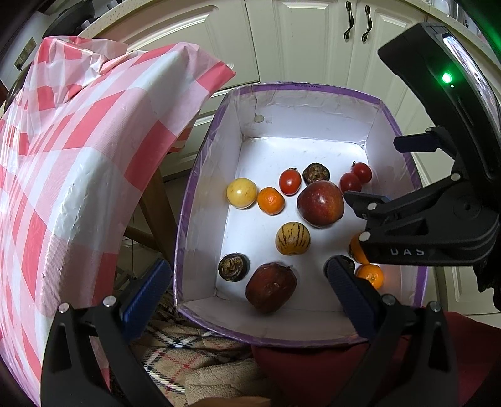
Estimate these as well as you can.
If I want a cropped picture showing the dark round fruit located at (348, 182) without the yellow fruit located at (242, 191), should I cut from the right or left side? left
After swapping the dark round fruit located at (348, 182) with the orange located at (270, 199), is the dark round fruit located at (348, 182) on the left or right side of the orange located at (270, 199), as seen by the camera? left
